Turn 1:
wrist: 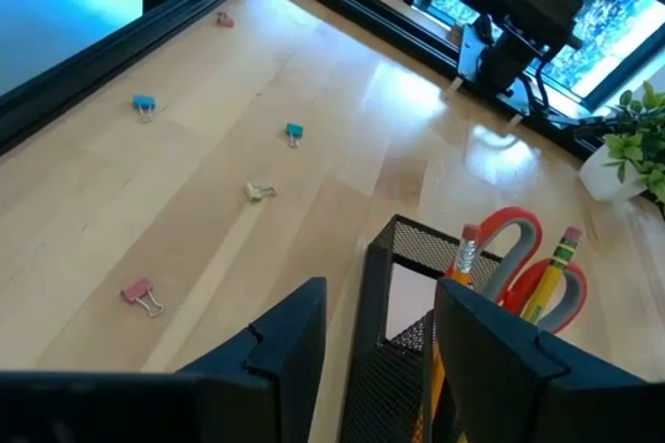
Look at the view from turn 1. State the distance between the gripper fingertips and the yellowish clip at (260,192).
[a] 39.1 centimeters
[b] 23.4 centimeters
b
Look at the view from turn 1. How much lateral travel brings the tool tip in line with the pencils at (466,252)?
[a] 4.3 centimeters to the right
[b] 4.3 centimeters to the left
a
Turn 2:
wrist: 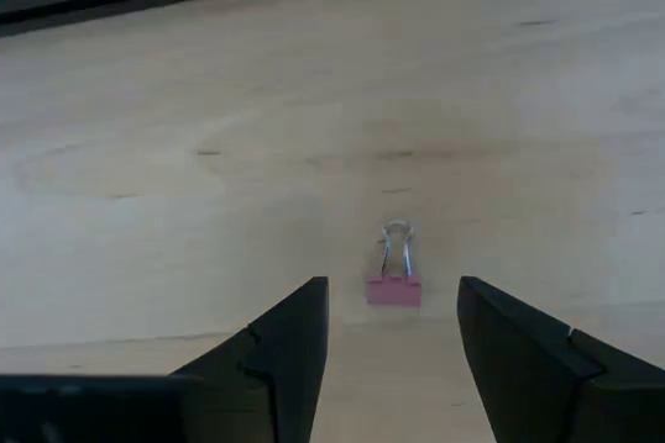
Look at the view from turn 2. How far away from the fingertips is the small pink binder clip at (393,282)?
1.0 centimeters
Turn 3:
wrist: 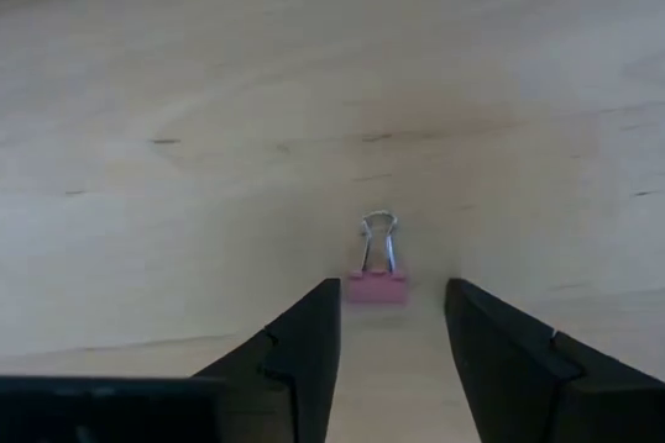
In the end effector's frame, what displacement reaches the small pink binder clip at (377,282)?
0.2 centimeters to the left, 0.5 centimeters up and 0.2 centimeters back
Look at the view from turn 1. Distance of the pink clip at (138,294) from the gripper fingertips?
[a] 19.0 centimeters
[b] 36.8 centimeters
a
